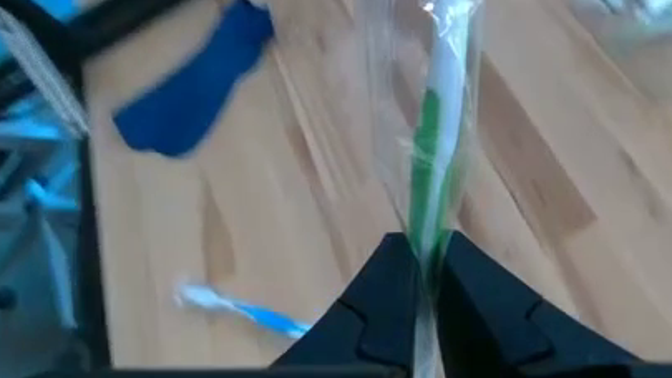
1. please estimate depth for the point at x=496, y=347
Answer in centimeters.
Roughly 6.1 cm.
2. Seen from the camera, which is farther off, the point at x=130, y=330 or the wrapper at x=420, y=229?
Looks like the point at x=130, y=330.
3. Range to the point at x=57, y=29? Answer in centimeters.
Estimated at 63.0 cm.
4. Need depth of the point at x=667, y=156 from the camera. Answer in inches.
Somewhere near 14.1 in.
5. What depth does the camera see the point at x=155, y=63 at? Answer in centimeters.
That's 62.1 cm.
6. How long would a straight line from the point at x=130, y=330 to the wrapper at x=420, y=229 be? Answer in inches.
I'd say 17.5 in.
